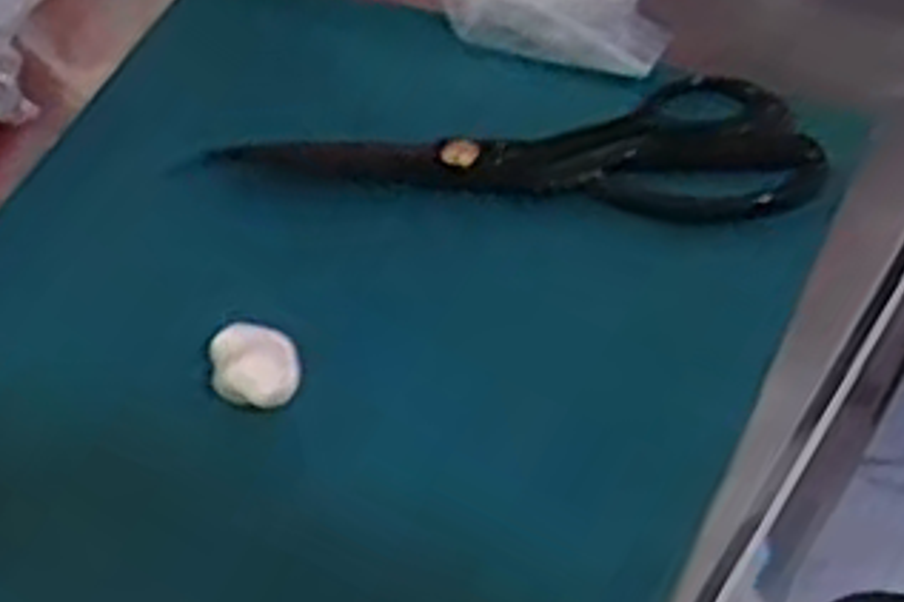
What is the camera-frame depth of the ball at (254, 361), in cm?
54.7
